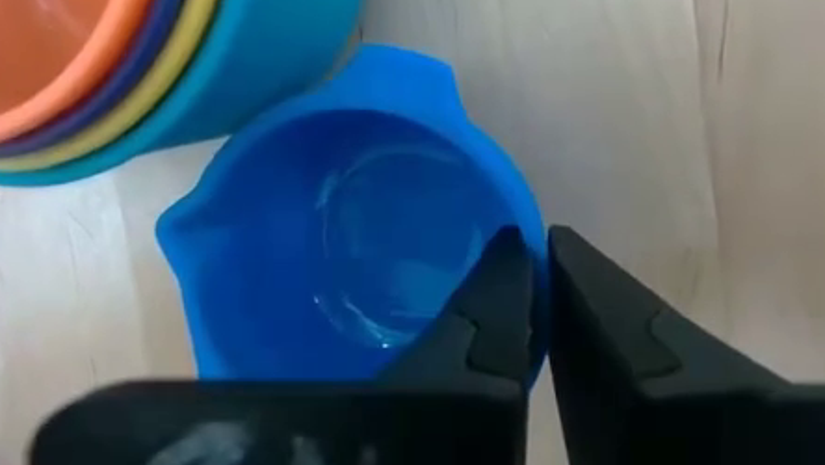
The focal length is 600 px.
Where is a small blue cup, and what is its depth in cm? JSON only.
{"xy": [342, 212], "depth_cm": 13.1}
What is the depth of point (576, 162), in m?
0.122
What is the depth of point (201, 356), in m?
0.105
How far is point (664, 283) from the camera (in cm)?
12.1
